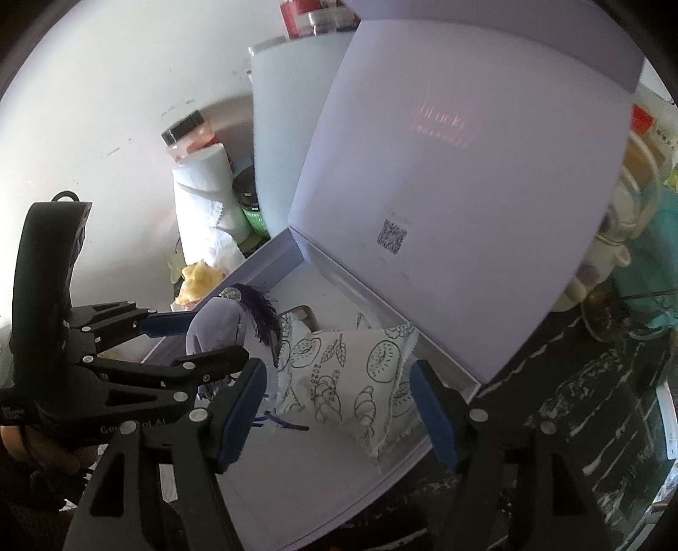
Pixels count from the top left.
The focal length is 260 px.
Where along the depth axis is point (x=184, y=348), counting from the camera?
A) 124 mm B) 241 mm
B) 241 mm
Where along the depth axis is point (x=443, y=242), counting from the camera?
A) 82 mm B) 150 mm
B) 150 mm
Where along the depth axis is the raised box lid at (x=466, y=178), counting from the camera?
A) 130 mm B) 89 mm C) 273 mm D) 188 mm
A) 130 mm
Where along the depth axis is point (x=208, y=369), counting from the camera?
A) 116 mm B) 54 mm C) 251 mm
A) 116 mm
Where along the depth axis is point (x=498, y=125), counting from the camera?
A) 22 mm B) 48 mm C) 105 mm D) 10 mm
C) 105 mm
Where along the depth axis is point (x=329, y=70), counting from the camera?
A) 171 mm B) 40 mm C) 105 mm D) 65 mm
A) 171 mm
